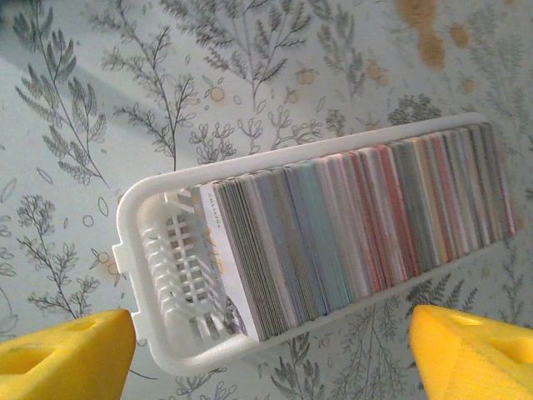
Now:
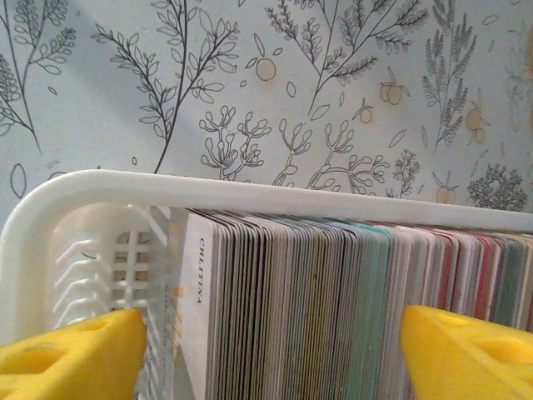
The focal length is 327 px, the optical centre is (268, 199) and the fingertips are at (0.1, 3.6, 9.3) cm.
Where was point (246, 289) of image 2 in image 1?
[239, 210]
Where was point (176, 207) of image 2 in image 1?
[192, 188]
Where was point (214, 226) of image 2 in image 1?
[212, 185]
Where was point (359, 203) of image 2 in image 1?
[292, 151]
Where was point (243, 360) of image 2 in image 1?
[251, 249]
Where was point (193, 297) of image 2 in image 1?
[215, 226]
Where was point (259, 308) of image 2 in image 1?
[249, 219]
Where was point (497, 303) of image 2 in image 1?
[404, 182]
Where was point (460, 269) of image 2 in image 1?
[367, 168]
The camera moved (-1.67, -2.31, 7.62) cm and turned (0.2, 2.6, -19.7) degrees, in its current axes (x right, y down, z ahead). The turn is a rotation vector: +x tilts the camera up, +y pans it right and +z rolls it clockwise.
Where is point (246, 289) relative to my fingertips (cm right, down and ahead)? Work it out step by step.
In image 1: (239, 210)
Lens distortion: small
Corrected for the turn = (239, 210) rotated by (-0.2, -2.6, 19.7) degrees = (222, 198)
Shift in y = 198 - 289 = -91 px
Pixels from centre = 198 - 199 = -1 px
Depth = (focal length * move down - pixels from centre * move ahead) / shift = (327 * (-2.31) - (-1) * 7.62) / (-91) = (-755.37 - (-7.62)) / (-91) = -747.75 / (-91) = 8.2 cm
Right of the camera = (x - centre x) * depth / focal length = (246 - 268) * 8.2 / 327 = -0.6 cm
Down from the camera = (y - centre y) * depth / focal length = (289 - 199) * 8.2 / 327 = 2.3 cm
From the fingertips = (right, down, depth) - fingertips = (-0.6, 2.3, 8.2) - (0.1, 3.6, 9.3) = (-0.7, -1.3, -1.1) cm
Between the fingers? maybe
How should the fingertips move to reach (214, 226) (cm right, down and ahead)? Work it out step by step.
In image 1: (212, 185)
Lens distortion: small
Corrected for the turn = (212, 185) rotated by (-0.2, -2.6, 19.7) degrees = (205, 165)
Shift in y = 165 - 226 = -61 px
Pixels from centre = 165 - 199 = -34 px
Depth = (focal length * move down - pixels from centre * move ahead) / shift = (327 * (-2.31) - (-34) * 7.62) / (-61) = (-755.37 - (-259.08)) / (-61) = -496.29 / (-61) = 8.1 cm
Right of the camera = (x - centre x) * depth / focal length = (214 - 268) * 8.1 / 327 = -1.3 cm
Down from the camera = (y - centre y) * depth / focal length = (226 - 199) * 8.1 / 327 = 0.7 cm
From the fingertips = (right, down, depth) - fingertips = (-1.3, 0.7, 8.1) - (0.1, 3.6, 9.3) = (-1.4, -2.9, -1.2) cm
Between the fingers? no
